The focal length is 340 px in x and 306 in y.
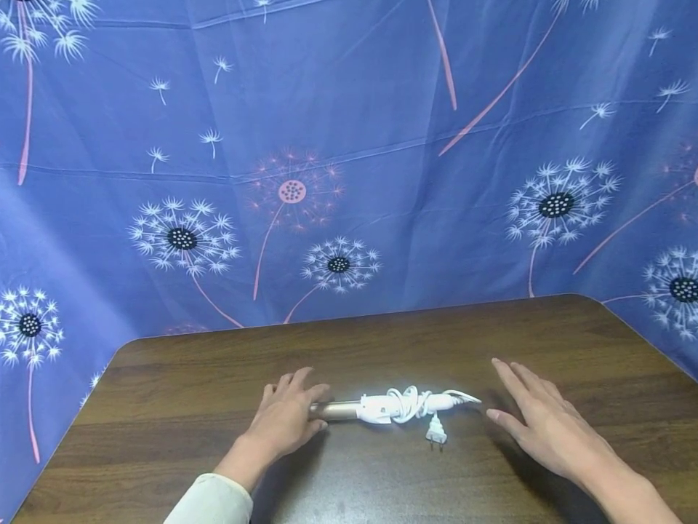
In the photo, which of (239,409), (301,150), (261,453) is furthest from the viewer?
(239,409)

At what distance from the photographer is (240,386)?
0.596m

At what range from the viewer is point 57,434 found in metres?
0.498

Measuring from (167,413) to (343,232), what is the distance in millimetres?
463

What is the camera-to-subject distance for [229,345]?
0.688m

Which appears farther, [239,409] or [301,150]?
[239,409]

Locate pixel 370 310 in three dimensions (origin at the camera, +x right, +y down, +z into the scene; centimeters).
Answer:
(4.5, 11.5, 73.3)

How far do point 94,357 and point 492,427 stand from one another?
0.720 metres

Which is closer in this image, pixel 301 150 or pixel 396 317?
pixel 301 150

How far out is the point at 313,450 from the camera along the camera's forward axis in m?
0.496

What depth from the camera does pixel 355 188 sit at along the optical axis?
0.520 m

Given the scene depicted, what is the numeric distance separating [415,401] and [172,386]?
1.431 feet

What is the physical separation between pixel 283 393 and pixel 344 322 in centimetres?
29.6

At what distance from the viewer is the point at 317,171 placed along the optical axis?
489mm

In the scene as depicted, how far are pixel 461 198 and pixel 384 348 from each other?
1.077 ft

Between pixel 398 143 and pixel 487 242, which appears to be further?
pixel 487 242

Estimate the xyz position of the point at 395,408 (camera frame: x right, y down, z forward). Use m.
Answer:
(0.068, 0.242, 0.515)

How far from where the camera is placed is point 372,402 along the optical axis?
20.55 inches

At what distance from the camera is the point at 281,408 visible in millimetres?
432

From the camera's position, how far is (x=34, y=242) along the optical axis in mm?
490

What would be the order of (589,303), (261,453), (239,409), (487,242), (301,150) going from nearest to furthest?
(261,453)
(301,150)
(239,409)
(487,242)
(589,303)

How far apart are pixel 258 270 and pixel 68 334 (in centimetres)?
37.0

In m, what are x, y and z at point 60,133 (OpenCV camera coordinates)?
(-0.388, -0.192, 0.408)
